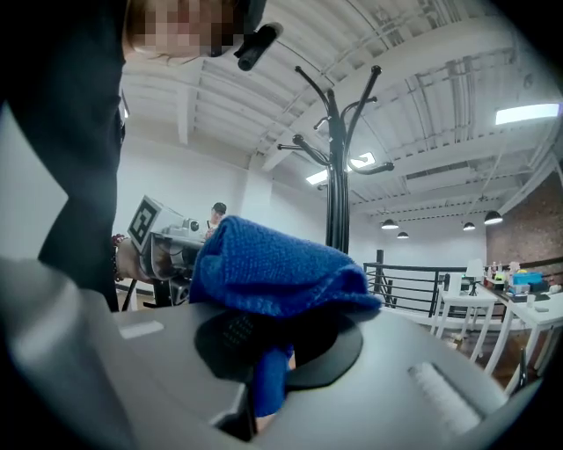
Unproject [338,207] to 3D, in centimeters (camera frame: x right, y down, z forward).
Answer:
(12.7, -3.6, 29.8)

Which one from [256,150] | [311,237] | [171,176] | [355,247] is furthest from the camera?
[355,247]

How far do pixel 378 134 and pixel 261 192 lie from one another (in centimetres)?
236.4

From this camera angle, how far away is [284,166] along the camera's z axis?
3021 mm

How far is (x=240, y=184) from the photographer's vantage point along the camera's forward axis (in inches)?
98.18

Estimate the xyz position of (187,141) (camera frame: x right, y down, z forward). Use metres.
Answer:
(-1.693, -1.426, 1.805)

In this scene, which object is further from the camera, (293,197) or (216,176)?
(293,197)

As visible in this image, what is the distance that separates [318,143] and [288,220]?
1783mm

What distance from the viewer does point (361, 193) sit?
391.3 centimetres

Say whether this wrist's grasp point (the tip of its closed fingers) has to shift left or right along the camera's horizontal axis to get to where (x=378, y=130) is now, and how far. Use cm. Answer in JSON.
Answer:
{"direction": "right", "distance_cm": 147.8}

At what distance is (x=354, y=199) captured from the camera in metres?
4.50

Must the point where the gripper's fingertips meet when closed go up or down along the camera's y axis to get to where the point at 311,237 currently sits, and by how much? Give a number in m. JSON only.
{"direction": "down", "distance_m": 0.354}

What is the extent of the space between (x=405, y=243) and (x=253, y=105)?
7641mm

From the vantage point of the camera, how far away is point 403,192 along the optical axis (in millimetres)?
3247

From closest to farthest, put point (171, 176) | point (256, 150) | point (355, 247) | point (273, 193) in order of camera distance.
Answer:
point (171, 176), point (256, 150), point (273, 193), point (355, 247)

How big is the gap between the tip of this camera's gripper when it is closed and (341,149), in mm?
370

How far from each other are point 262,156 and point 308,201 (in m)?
1.68

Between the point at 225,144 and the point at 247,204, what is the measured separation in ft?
4.26

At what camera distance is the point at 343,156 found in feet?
1.03

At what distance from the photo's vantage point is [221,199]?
228.3 centimetres

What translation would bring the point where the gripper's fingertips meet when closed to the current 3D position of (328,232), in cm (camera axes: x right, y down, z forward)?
(11.2, -3.0, 19.9)

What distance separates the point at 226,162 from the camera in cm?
231.3

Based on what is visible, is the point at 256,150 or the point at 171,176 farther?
the point at 256,150

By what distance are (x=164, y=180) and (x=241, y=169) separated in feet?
4.72

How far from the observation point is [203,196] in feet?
6.91

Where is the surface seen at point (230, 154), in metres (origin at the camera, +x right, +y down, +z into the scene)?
(-1.073, -1.362, 2.341)

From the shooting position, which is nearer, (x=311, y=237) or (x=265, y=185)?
(x=265, y=185)
